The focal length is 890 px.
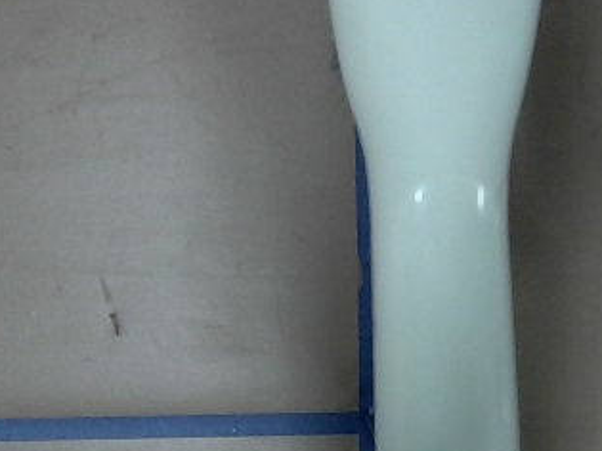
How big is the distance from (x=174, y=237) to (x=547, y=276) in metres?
0.148

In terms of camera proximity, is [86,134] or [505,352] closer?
[505,352]

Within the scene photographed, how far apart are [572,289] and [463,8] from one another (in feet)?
0.731

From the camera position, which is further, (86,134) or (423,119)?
(86,134)

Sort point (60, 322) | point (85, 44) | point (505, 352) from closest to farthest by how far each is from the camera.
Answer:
point (505, 352)
point (85, 44)
point (60, 322)

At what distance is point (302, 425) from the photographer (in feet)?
1.199

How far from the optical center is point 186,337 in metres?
0.361

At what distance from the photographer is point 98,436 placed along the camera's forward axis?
14.68 inches

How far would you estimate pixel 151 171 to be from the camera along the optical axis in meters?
0.348

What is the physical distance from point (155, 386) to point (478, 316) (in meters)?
0.241

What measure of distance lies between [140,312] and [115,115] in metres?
0.078

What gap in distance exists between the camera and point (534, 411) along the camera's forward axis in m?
0.358

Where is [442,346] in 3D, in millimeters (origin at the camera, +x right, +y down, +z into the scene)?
(24, 20, 147)

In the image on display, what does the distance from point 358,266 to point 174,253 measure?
72 mm

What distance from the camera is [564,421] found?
35.7 cm

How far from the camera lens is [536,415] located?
1.174ft

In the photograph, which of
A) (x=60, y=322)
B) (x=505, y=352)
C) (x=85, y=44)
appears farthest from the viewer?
(x=60, y=322)

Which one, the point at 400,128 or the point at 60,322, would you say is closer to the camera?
the point at 400,128

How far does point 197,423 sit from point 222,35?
6.15 inches

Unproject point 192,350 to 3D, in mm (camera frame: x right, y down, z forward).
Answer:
(-43, 50, 362)

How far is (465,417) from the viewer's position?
145mm

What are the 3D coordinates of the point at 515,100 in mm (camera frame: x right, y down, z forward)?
(38, -22, 155)

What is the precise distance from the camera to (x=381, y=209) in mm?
155
